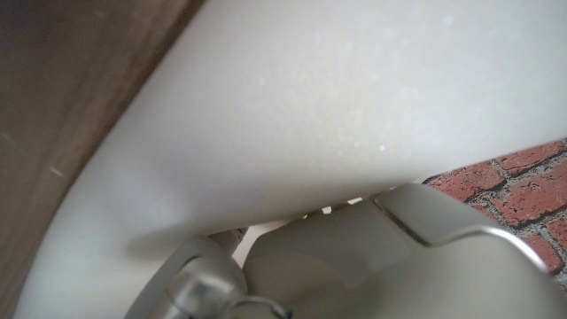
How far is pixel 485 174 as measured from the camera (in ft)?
1.100

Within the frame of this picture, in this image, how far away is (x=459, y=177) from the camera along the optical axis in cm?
35.3

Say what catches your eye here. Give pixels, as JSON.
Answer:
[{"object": "foam", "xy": [337, 115]}]
